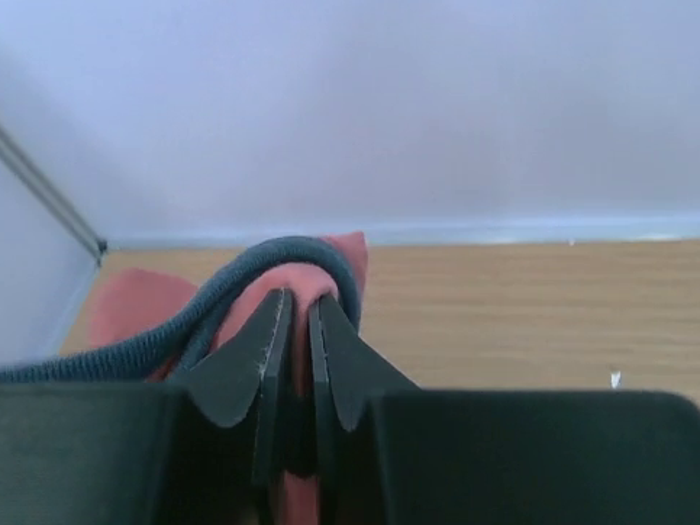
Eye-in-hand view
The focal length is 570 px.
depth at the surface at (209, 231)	941 mm
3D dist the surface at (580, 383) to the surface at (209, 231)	599 mm
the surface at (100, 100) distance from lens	737 mm
